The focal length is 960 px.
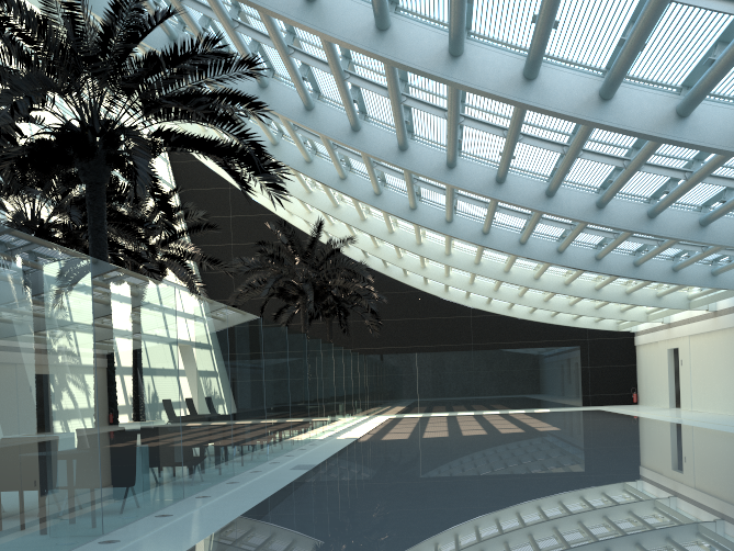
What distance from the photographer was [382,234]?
30.4m

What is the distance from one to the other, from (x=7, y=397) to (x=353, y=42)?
6.73 metres

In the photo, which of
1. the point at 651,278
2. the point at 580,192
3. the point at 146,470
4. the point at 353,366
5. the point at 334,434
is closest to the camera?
the point at 146,470

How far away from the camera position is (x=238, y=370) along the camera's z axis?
15.4 m

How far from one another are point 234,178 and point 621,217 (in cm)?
750

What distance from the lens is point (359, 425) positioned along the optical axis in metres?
32.0

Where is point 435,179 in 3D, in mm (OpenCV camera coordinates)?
(1276, -1761, 18136)

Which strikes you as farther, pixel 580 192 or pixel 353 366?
pixel 353 366

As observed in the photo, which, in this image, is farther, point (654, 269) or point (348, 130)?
point (654, 269)

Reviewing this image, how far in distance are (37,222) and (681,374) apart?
941 inches

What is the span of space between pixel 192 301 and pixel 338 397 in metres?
17.2

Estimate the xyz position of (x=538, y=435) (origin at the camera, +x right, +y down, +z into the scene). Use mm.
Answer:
(4153, 3860, 22789)

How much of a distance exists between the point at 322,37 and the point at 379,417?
2836cm

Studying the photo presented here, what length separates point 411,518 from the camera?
9488 millimetres

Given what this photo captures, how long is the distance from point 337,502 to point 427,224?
45.1 ft

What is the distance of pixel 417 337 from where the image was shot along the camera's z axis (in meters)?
42.6

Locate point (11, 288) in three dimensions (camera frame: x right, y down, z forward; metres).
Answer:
(-2.72, 0.11, 7.51)

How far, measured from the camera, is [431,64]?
12113 mm

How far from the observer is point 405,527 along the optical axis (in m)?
8.92

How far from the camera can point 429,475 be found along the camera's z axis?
45.5 ft

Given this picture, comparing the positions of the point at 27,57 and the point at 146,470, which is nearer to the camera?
the point at 146,470

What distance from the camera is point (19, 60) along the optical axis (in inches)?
454

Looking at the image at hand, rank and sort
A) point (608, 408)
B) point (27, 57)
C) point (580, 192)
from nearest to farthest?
point (27, 57) < point (580, 192) < point (608, 408)
